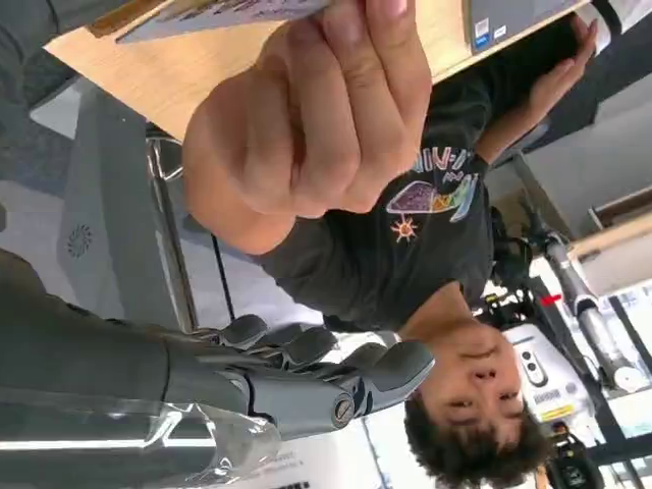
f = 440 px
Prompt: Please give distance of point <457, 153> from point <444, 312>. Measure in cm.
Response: 27.7 cm

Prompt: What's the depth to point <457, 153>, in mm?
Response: 787 mm

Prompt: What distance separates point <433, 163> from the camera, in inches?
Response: 30.1 in

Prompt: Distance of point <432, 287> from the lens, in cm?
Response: 77.5 cm

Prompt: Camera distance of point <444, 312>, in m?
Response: 0.758 m

